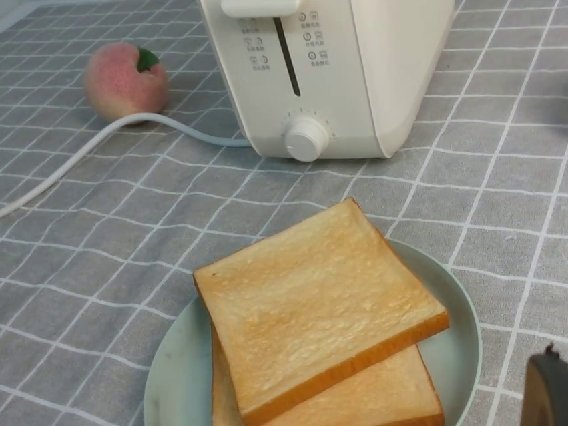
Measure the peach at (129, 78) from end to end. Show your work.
True size ~ 7.7 cm
Opposite edges: (84, 87), (165, 72)
Size in pixels = sqrt((165 - 84)**2 + (87 - 72)**2) = 82 px
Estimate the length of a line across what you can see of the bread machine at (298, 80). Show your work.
True size ~ 16.1 cm
Opposite edges: (223, 80), (430, 80)
Size in pixels = 430 - 223 = 207 px
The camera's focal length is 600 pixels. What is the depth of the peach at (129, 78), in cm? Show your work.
Distance = focal length * true size / size in pixels = 600 * 7.7 / 82 = 56.3 cm
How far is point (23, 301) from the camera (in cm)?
45.6
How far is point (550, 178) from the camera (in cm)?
41.6
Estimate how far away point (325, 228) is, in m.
0.380
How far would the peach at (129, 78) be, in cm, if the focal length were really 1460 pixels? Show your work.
Distance = focal length * true size / size in pixels = 1460 * 7.7 / 82 = 137.1 cm
